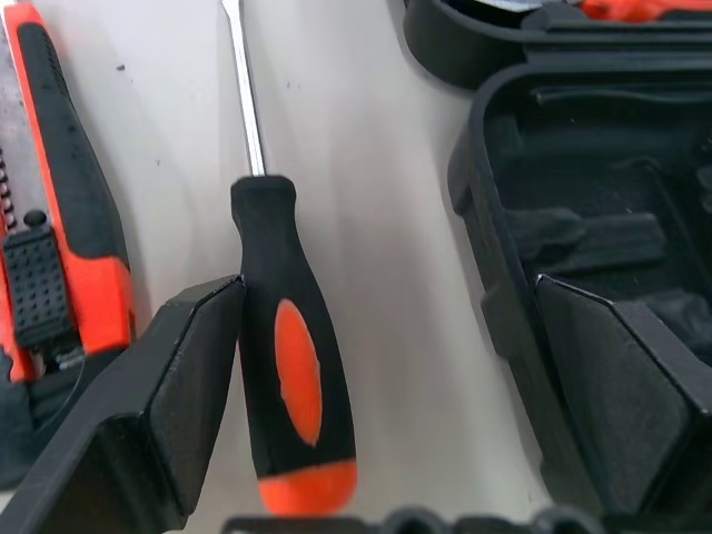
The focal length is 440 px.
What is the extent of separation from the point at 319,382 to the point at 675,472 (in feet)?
0.209

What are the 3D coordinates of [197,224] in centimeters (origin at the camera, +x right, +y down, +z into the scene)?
(-4.5, -1.3, 12.3)

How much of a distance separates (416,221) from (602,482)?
0.082 metres

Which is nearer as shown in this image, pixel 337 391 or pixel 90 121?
pixel 337 391

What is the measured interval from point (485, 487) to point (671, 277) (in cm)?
8.5

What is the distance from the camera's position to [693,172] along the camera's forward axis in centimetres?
14.4

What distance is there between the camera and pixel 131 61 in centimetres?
13.9

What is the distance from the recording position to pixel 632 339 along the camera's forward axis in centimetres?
7.0

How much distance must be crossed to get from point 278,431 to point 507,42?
129mm

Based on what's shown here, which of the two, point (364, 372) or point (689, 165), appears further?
point (689, 165)

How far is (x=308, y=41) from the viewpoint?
153mm

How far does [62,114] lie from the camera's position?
0.384 ft

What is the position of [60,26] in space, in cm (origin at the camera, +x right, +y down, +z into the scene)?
(-9.5, -7.8, 14.0)

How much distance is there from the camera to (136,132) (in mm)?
131

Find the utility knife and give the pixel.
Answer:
(69, 239)

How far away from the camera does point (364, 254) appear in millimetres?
128

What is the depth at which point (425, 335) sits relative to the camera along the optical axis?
12.2 centimetres

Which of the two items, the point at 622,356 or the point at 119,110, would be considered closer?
the point at 622,356
